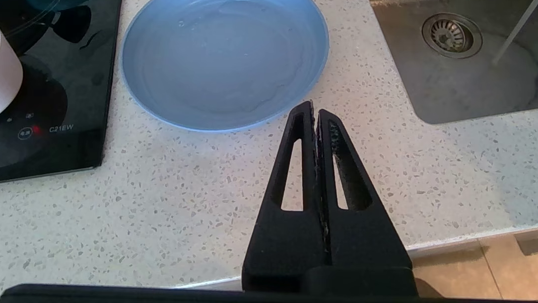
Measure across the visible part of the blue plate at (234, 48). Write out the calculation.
Physical span ≈ 21.2 cm
Opposite edges: (124, 79), (325, 23)
Span in the image = sqrt((325 - 124)^2 + (79 - 23)^2) = 209 px
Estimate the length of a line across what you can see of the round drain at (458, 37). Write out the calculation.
Physical span ≈ 12.0 cm
Opposite edges: (422, 25), (481, 45)
Span in the image = sqrt((481 - 422)^2 + (45 - 25)^2) = 62 px
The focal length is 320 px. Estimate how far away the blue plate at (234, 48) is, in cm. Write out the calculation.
Depth = focal length * physical span / span in the image = 320 * 21.2 / 209 = 32.5 cm
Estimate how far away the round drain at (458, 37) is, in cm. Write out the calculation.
Depth = focal length * physical span / span in the image = 320 * 12.0 / 62 = 61.9 cm
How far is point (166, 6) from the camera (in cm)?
37.7
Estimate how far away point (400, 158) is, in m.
0.293
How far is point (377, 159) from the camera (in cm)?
29.3
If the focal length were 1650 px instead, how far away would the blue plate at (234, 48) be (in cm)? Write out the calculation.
Depth = focal length * physical span / span in the image = 1650 * 21.2 / 209 = 167.4 cm
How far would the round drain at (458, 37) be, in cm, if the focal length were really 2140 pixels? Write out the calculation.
Depth = focal length * physical span / span in the image = 2140 * 12.0 / 62 = 414.2 cm
